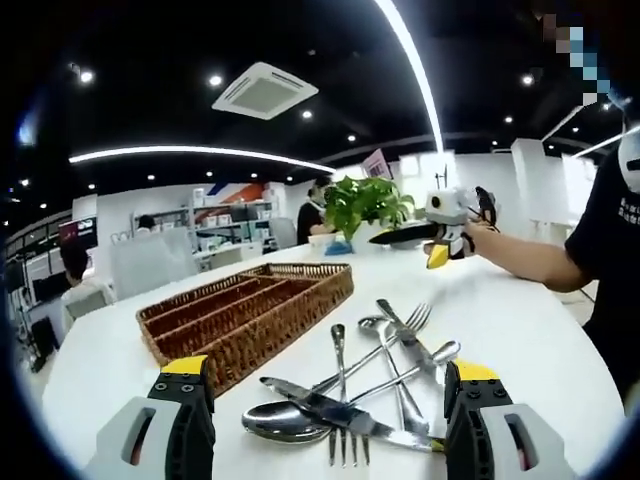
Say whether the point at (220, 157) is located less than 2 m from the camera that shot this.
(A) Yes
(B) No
B
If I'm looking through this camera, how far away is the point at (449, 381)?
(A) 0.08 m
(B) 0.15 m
A
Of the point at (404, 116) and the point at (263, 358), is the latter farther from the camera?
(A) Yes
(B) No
B
